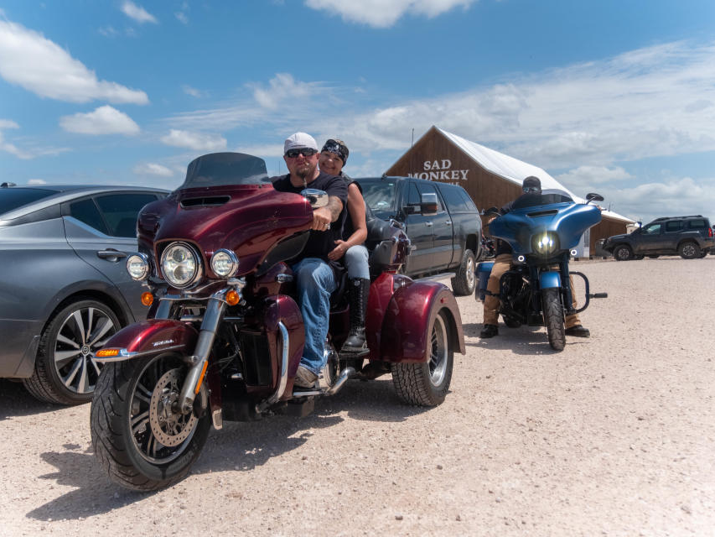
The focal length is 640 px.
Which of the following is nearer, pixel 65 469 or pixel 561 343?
pixel 65 469

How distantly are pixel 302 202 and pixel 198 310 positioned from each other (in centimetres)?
82

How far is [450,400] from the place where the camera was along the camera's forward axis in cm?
494

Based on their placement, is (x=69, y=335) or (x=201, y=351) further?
(x=69, y=335)

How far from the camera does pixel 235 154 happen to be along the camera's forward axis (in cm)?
359

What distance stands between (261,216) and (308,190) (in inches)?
12.4

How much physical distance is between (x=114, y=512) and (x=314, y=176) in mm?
2389

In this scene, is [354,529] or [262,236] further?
[262,236]

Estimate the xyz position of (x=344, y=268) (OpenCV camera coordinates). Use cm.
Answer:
(-9, 0, 438)

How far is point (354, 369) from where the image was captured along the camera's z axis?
4496 millimetres

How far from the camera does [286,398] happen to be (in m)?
3.59

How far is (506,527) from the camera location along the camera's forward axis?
2.81 metres

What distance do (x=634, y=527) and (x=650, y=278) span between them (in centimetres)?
1336

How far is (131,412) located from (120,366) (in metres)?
0.23

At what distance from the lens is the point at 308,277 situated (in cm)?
376

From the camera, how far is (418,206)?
6.73 meters

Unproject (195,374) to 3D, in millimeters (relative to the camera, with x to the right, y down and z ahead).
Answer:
(-787, 516, 3119)

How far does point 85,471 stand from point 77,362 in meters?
1.36

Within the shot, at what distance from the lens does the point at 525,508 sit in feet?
9.79

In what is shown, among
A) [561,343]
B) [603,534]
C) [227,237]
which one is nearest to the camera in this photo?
[603,534]

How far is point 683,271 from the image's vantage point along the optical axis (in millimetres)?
17352

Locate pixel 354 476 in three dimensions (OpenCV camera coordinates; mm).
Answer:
(-18, 1109, 3440)

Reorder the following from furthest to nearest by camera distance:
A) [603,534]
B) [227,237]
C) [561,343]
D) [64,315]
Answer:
1. [561,343]
2. [64,315]
3. [227,237]
4. [603,534]
